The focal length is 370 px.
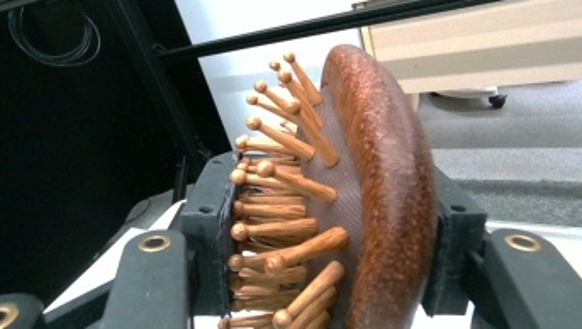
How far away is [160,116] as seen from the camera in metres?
1.446

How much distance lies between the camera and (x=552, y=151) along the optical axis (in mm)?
1325

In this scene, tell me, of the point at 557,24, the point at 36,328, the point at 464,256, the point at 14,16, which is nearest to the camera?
the point at 36,328

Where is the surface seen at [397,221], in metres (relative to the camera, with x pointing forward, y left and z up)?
(0.066, -0.019, -0.010)

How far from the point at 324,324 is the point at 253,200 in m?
0.035

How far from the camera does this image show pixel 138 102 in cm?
146.7

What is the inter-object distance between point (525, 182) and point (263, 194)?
4.559 feet

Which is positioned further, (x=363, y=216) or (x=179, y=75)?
(x=179, y=75)

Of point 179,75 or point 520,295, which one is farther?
point 179,75

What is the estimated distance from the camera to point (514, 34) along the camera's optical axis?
108.8 centimetres

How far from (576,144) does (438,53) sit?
61.0 centimetres

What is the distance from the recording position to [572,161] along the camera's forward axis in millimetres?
1256

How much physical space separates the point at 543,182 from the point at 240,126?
1.211 metres

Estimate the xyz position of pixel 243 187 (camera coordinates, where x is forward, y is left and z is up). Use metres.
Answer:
(0.102, 0.013, -0.006)

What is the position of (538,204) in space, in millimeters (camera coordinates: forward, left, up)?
(1154, -767, -123)

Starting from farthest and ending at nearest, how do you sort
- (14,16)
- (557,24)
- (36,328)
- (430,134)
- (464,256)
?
(430,134) → (14,16) → (557,24) → (464,256) → (36,328)

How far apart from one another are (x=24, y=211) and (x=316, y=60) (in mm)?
1125

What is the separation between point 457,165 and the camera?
1.418 meters

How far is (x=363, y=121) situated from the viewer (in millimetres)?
75

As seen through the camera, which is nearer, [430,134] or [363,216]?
[363,216]

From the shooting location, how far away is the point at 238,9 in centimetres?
137.7

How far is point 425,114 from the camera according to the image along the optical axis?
5.907ft

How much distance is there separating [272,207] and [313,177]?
0.044ft
